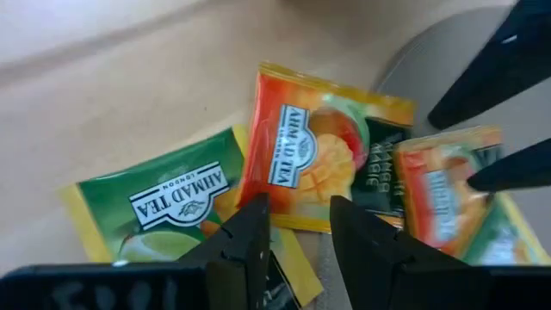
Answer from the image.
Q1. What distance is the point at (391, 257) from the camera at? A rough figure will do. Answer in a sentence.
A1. From the viewpoint of this photo, the point at (391, 257) is 6 cm away.

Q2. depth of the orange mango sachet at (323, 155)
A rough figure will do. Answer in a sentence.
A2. The distance from the camera to the orange mango sachet at (323, 155) is 12 cm.

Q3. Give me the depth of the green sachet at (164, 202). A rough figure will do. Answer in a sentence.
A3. The green sachet at (164, 202) has a depth from the camera of 10 cm.

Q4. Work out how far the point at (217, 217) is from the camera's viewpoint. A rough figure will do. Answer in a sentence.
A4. The distance between the lens and the point at (217, 217) is 10 cm.

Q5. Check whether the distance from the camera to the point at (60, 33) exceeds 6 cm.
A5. yes

